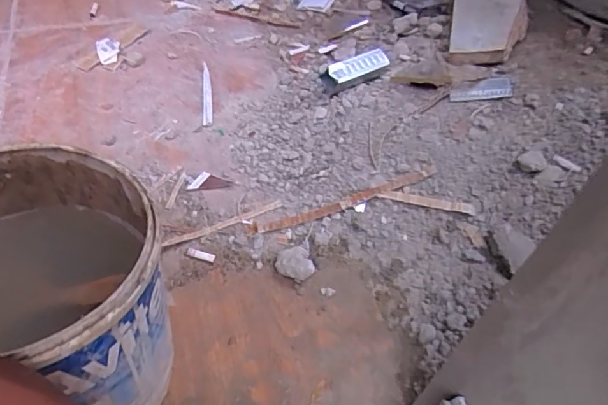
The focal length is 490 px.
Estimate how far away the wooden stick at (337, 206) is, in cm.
55.2
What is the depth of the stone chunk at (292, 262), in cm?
50.4
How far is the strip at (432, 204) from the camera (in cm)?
54.1
